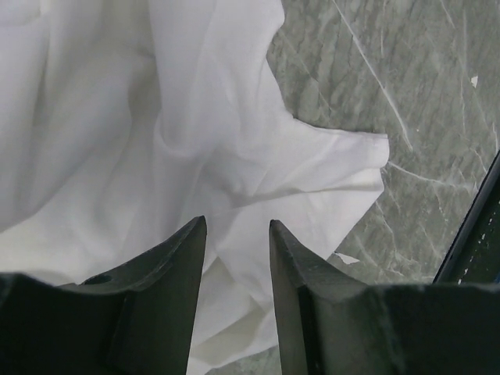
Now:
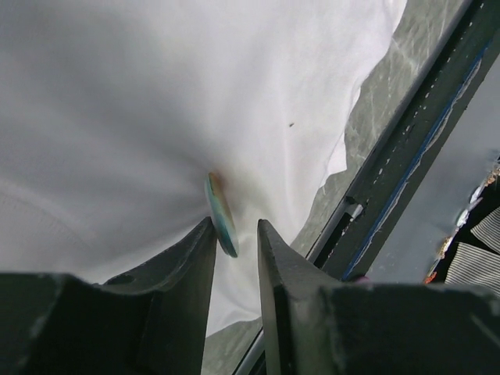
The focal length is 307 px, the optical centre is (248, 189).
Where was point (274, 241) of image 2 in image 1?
on the gripper
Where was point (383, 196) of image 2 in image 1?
hidden
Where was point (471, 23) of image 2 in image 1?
out of view
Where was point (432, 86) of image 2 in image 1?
out of view
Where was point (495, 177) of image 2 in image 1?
out of view
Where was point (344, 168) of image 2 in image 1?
hidden
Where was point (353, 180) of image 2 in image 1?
hidden
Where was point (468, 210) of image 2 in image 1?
out of view
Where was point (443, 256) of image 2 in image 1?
out of view
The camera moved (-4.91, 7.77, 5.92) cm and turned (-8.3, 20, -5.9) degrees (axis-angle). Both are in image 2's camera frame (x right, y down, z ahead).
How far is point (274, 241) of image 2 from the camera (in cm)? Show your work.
In image 1: it moves with the camera, so can't triangulate
Estimated depth: about 11.0 cm
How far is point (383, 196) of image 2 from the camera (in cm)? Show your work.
In image 1: hidden, so can't triangulate
Estimated depth: about 33.5 cm
